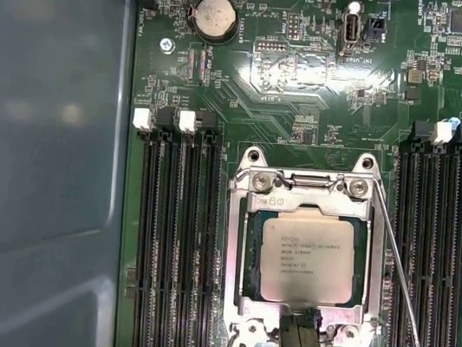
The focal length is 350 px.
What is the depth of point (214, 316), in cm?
16.8
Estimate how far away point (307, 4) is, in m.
0.171
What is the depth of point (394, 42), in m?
0.171
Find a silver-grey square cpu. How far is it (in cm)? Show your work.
Pixel: (308, 258)
Edges: (260, 256), (354, 262)
Apparent span = √((354 - 260)² + (262 - 256)²) = 94 px
Actual span ≈ 4.4 cm
Distance from the camera = focal length · actual span / apparent span = 350 · 4.4 / 94 = 16.4 cm
